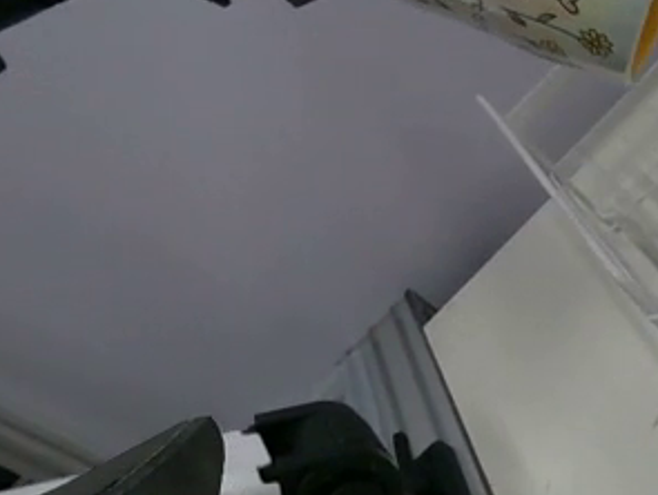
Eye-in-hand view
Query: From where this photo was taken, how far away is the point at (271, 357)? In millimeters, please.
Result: About 799 mm.
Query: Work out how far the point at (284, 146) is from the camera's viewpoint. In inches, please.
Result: 27.8 in or so.
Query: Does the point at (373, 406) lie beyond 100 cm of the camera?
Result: No.
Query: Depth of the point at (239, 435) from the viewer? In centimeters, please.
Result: 47.8 cm.
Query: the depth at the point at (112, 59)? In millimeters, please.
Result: Maybe 662 mm.
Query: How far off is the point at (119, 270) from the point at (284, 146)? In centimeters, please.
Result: Roughly 16.8 cm in a straight line.
